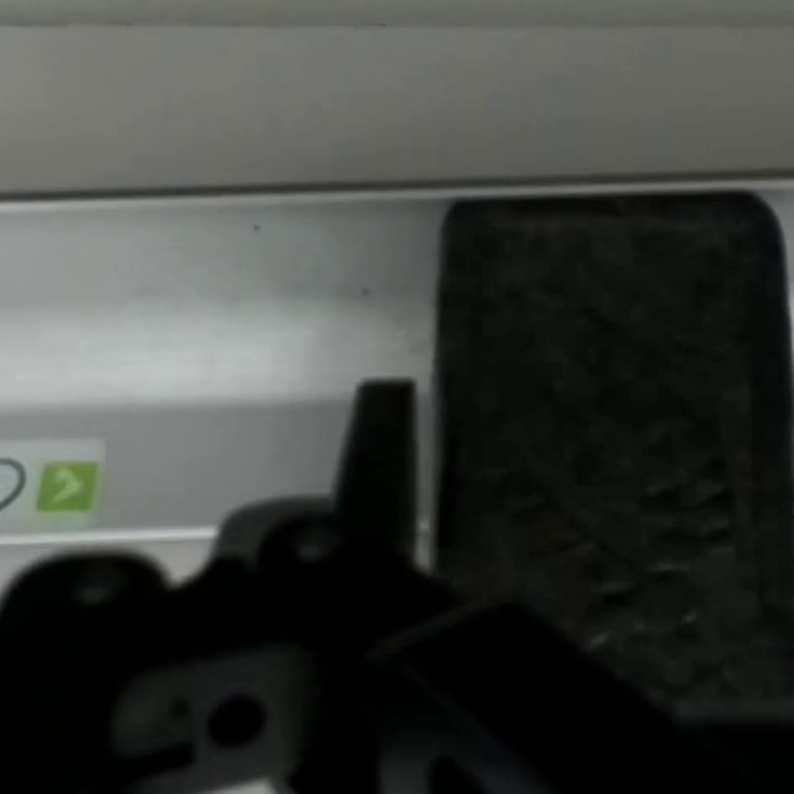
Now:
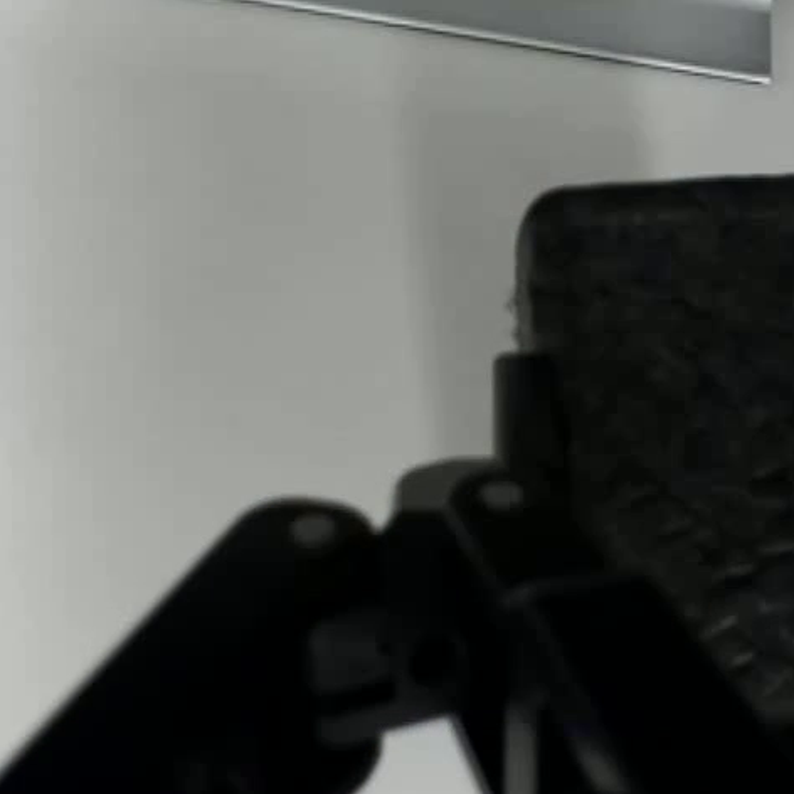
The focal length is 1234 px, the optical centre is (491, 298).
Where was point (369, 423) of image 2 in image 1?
out of view
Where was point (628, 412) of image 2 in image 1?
moved
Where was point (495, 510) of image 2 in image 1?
on the gripper
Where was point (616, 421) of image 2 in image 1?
moved
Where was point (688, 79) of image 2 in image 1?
out of view
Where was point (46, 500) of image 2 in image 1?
out of view
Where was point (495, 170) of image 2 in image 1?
out of view
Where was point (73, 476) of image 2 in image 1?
out of view
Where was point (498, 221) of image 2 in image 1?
out of view
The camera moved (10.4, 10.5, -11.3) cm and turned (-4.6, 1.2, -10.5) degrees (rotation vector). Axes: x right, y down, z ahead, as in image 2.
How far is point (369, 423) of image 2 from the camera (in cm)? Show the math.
Match in image 1: out of view, so can't triangulate
Depth ≈ 27.5 cm
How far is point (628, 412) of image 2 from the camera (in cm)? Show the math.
Match in image 1: it moved, so can't triangulate
Depth ≈ 16.3 cm
